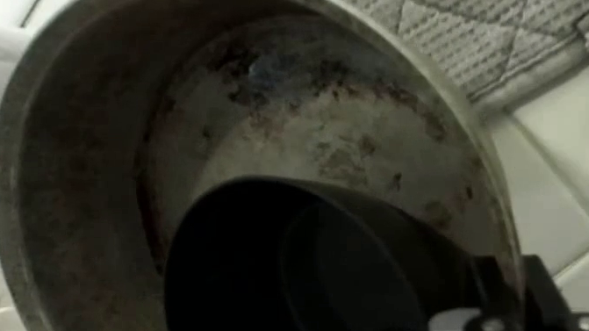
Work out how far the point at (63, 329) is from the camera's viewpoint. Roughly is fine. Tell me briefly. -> The camera is 23 centimeters from the point at (63, 329).
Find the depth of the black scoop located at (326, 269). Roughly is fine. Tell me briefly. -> It's roughly 24 centimeters from the lens.
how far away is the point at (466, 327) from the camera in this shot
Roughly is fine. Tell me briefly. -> I'd estimate 12 centimeters.
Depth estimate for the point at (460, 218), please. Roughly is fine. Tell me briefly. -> About 19 centimeters from the camera.
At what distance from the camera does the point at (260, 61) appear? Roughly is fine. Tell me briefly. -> The point at (260, 61) sits about 22 centimeters away.
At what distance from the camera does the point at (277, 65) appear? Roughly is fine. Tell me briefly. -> About 22 centimeters from the camera.
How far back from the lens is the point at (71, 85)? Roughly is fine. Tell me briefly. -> 22 centimeters.
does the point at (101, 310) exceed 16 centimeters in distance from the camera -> yes
